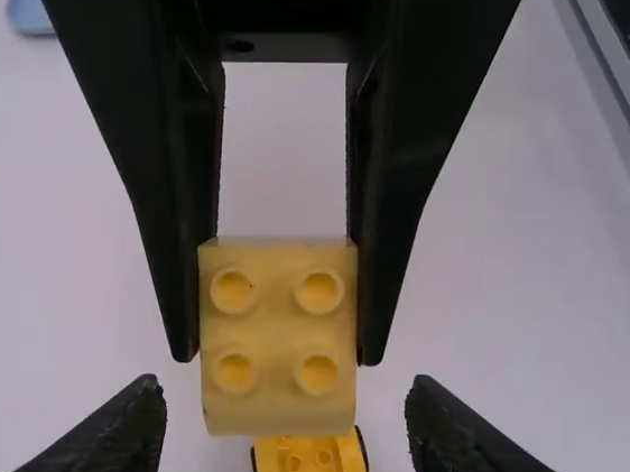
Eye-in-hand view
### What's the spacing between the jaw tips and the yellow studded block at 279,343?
The gap is 18 millimetres.

